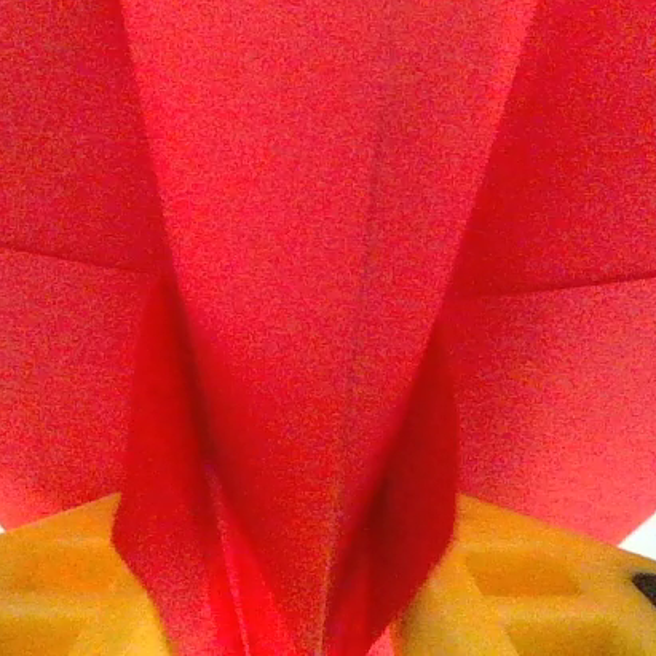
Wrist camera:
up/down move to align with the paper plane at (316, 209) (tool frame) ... 52 millimeters up
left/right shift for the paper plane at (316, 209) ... 2 millimeters to the right
